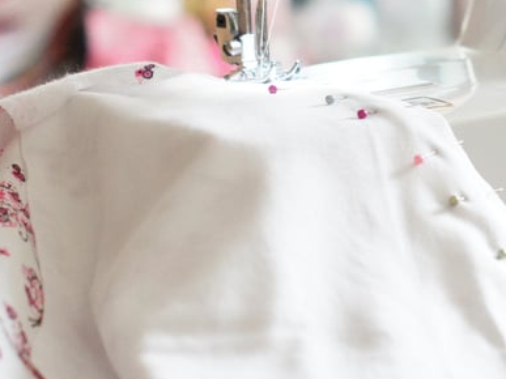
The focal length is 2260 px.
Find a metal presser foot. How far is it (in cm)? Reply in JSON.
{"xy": [253, 11], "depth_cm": 96.2}
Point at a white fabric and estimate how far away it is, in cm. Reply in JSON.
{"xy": [250, 275], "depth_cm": 82.2}
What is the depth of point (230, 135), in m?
0.853
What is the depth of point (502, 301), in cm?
85.3
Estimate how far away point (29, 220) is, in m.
0.854
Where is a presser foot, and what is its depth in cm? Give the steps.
Pixel: (266, 73)
Edge pixels: (224, 76), (301, 71)
Apparent span = sqrt((301 - 224)^2 + (76 - 71)^2) = 77 px
Real span: about 3.3 cm
Depth = focal length * real span / apparent span = 2260 * 3.3 / 77 = 96.9 cm
